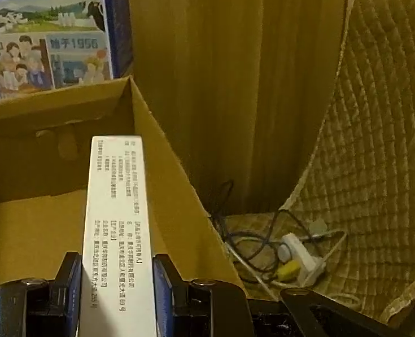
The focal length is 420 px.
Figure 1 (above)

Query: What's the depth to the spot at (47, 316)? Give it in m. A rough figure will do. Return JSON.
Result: {"answer_m": 0.09}
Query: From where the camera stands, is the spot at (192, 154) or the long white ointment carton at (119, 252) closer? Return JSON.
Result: {"answer": "long white ointment carton at (119, 252)"}
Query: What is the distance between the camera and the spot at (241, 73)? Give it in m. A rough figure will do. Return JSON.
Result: {"answer_m": 0.83}
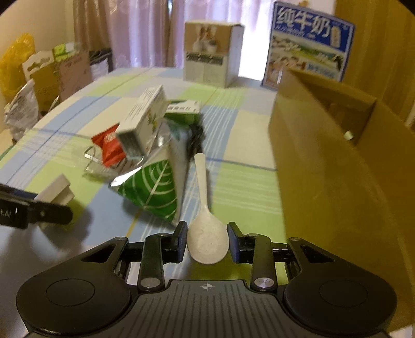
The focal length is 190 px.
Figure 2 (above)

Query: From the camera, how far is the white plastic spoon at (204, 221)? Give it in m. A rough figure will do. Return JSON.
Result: {"answer_m": 0.14}
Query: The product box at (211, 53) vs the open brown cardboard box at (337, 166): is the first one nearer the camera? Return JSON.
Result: {"answer": false}
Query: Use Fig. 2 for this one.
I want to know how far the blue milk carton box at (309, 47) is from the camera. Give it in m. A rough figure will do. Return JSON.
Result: {"answer_m": 0.36}
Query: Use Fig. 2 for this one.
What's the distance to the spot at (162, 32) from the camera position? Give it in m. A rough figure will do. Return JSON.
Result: {"answer_m": 1.08}
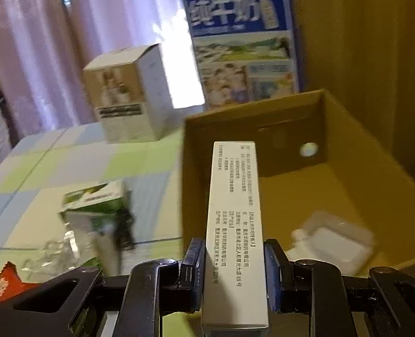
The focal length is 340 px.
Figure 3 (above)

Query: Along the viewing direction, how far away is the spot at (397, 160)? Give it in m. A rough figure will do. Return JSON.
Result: {"answer_m": 0.92}
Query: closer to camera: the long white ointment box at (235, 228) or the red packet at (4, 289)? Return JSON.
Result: {"answer": "long white ointment box"}
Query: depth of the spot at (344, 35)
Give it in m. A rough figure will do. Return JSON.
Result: {"answer_m": 0.74}
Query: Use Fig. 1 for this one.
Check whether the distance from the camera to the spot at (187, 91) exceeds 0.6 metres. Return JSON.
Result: {"answer": true}
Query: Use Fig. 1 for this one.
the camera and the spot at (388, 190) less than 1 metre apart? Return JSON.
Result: {"answer": true}
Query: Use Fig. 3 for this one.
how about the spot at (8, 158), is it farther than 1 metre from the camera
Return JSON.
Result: {"answer": false}
